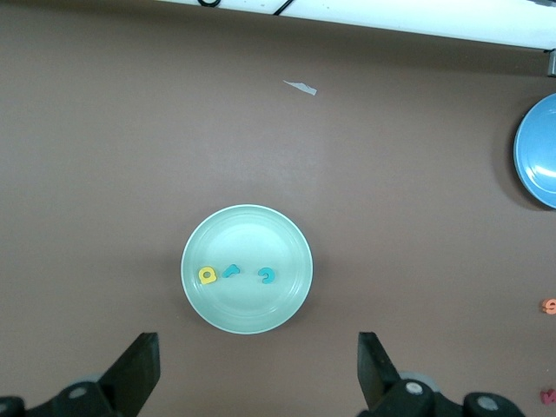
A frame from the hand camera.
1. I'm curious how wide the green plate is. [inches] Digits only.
7.7
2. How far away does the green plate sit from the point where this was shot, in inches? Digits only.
20.8
